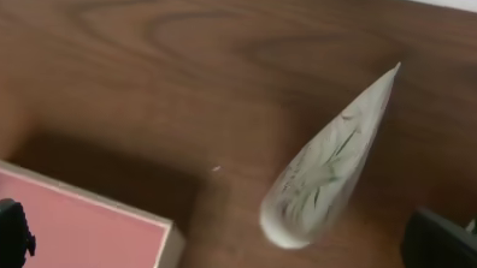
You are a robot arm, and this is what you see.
How far sideways must you move the gripper to be aligned with the white tapered tube at (328, 167)? A rough figure will do.
Right: 0.05 m.

Camera distance of the white tapered tube at (328, 167)? A rough figure will do.
About 0.18 m.

